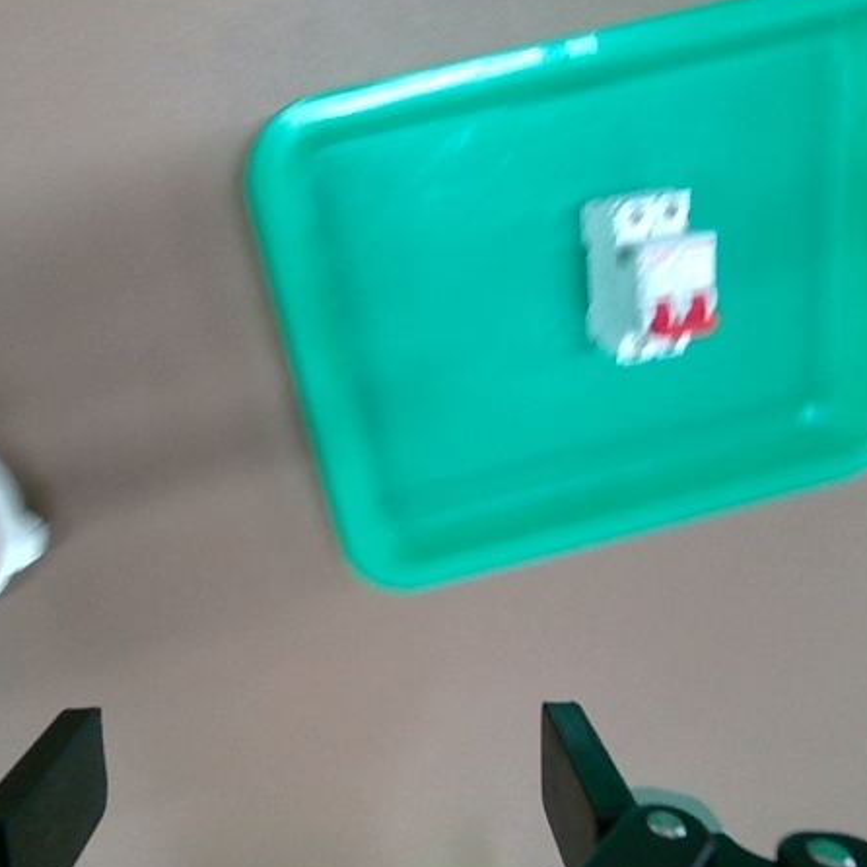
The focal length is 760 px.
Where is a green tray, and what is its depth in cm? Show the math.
Location: (481, 442)
Edges: (578, 36), (692, 518)
Span in the image = √((692 - 578)² + (518 - 36)²) = 495 px
Physical span ≈ 26.5 cm
Depth = focal length · physical span / span in the image = 760 · 26.5 / 495 = 40.7 cm
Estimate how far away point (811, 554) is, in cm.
49.6
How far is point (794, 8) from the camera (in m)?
0.337
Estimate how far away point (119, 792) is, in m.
0.499
